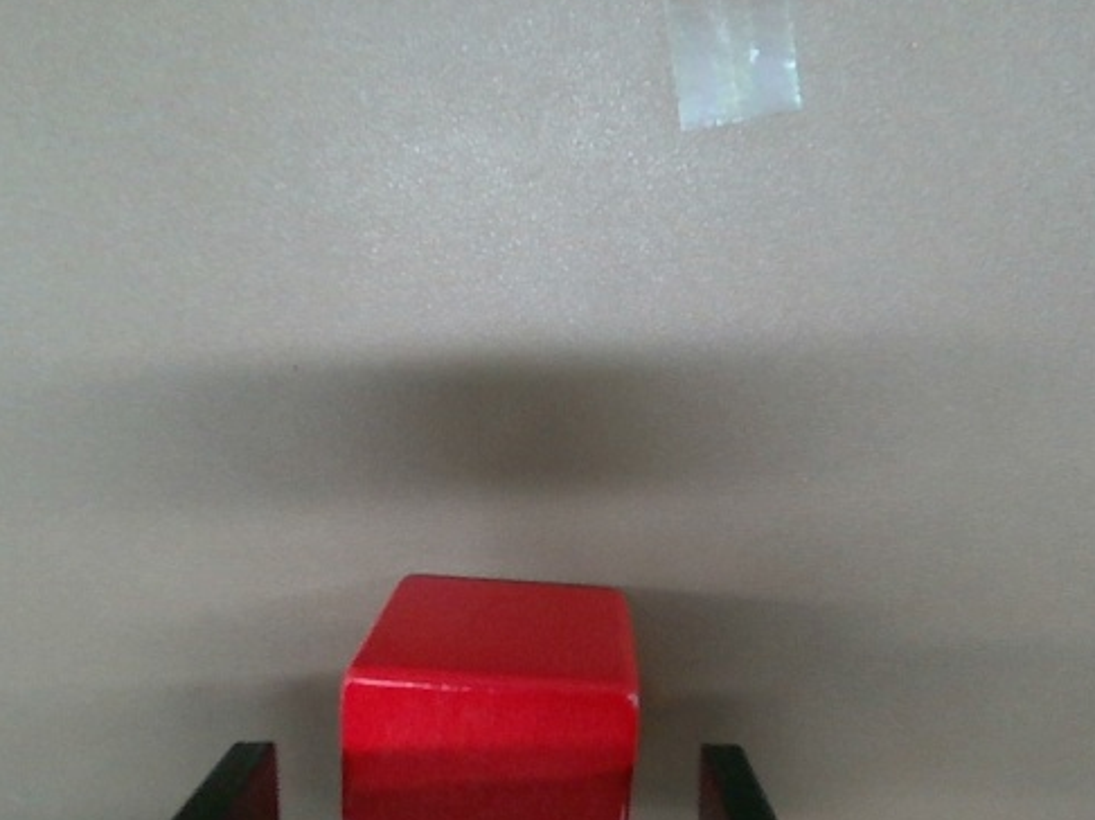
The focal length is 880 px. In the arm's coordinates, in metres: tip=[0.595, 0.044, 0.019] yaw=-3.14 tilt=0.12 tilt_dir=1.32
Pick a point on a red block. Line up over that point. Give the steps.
Red block: at (492, 764)
Going straight down, the gripper lands at: (488, 776)
Error right in the picture: about 0.002 m
Error up in the picture: about 0.014 m
Picture right, in the arm's axes = (cos(yaw), sin(yaw)) = (cos(-3.14), sin(-3.14)) = (-1.000, -0.002)
Picture up, in the arm's axes = (-sin(yaw), cos(yaw)) = (0.002, -1.000)
Move = error right * picture right + error up * picture up = 0.002 * (-1.000, -0.002) + 0.014 * (0.002, -1.000) = (-0.002, -0.014) m
Goal = tip + move = (0.595, 0.044) + (-0.002, -0.014) = (0.593, 0.030) m
Length of the move = sqrt((-0.002)^2 + (-0.014)^2) = 0.014 m
Lined up to begin with (within 0.02 m)? 0.014 < 0.02, so yes
